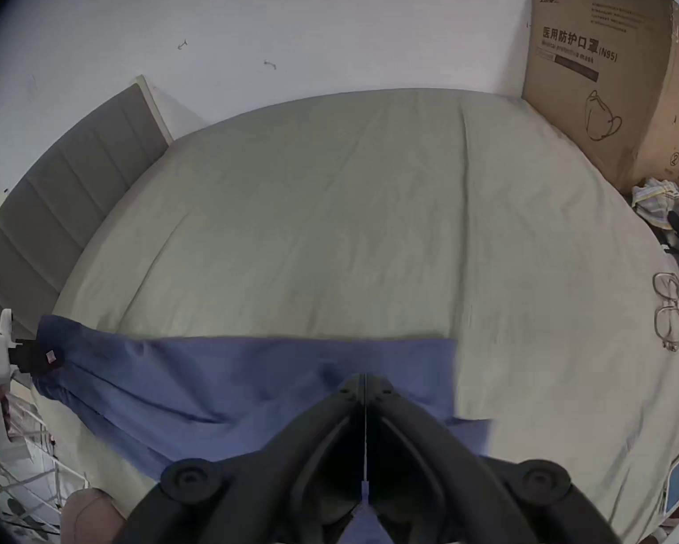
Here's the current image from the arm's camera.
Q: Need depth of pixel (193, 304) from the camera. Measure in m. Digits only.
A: 0.301
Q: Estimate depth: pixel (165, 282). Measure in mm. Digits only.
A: 340
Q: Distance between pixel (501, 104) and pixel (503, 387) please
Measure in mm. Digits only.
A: 810
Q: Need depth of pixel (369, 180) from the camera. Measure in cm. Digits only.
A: 38.1
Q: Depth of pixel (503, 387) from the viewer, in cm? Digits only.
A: 17.6
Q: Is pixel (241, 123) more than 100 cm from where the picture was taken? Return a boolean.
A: false
